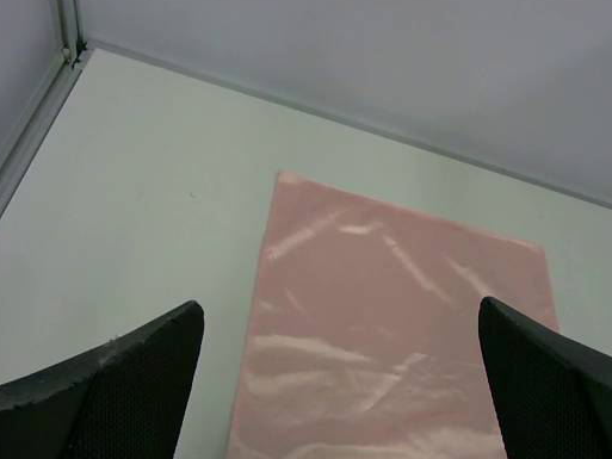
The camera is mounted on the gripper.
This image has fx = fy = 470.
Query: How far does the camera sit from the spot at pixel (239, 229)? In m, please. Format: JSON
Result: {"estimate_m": 0.649}
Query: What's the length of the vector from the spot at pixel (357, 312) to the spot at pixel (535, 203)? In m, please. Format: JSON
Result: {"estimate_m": 0.468}
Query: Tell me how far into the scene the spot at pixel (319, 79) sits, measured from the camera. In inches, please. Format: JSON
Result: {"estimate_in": 30.9}
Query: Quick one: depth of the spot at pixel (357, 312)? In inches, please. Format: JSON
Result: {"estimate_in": 24.7}
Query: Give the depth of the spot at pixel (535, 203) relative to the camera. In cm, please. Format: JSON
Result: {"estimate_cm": 86.5}
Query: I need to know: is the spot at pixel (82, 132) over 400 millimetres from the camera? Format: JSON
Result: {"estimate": true}
